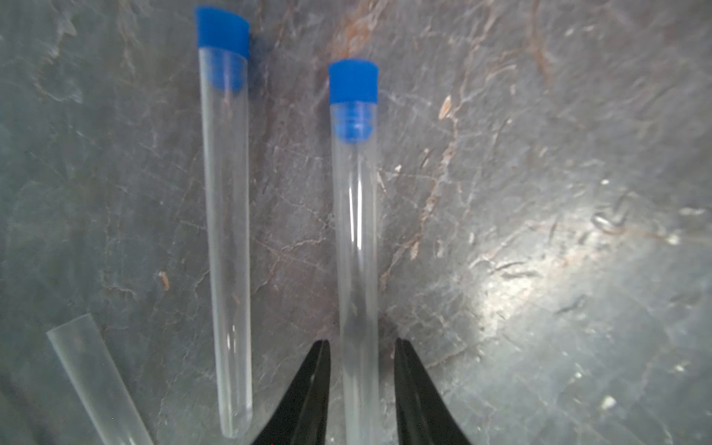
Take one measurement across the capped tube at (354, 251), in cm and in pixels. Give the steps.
Physical span ≈ 1.5 cm
Edges: (336, 251), (376, 251)
Span in the image = 376 - 336 = 40 px
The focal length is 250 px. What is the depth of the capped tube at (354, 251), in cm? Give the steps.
Depth = focal length * physical span / span in the image = 250 * 1.5 / 40 = 9.4 cm
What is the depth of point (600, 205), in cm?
7.9
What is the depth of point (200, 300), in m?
0.114
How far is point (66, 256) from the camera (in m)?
0.126
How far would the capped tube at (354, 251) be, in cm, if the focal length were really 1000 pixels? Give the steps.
Depth = focal length * physical span / span in the image = 1000 * 1.5 / 40 = 37.5 cm
